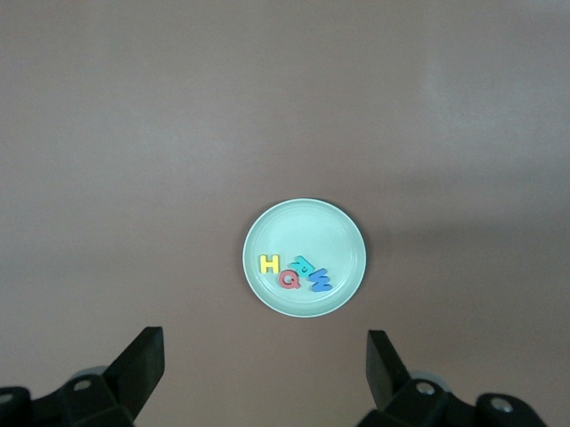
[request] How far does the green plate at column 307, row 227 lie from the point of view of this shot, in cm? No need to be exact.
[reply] 57 cm
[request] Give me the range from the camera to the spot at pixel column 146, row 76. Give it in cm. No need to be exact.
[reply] 54 cm
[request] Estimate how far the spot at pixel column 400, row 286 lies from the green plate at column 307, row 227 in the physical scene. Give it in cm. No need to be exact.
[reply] 19 cm
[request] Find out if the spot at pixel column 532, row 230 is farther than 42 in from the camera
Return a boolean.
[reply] false
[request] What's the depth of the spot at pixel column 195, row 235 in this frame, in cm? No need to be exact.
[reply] 58 cm
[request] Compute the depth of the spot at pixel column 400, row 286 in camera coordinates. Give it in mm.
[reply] 588 mm
